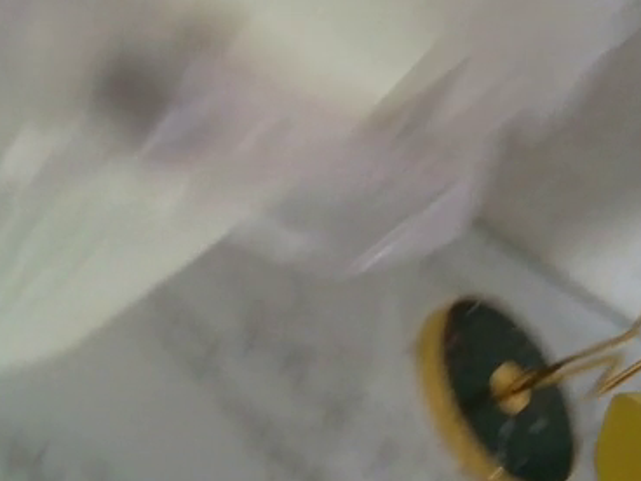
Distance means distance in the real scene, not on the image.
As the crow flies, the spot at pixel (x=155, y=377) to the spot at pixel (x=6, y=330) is 11.7 cm.
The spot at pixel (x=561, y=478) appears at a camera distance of 52.7 cm.
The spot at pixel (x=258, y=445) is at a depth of 39.1 cm.
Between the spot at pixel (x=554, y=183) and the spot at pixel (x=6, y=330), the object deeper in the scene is the spot at pixel (x=554, y=183).
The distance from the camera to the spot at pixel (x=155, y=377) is 36.9 cm.
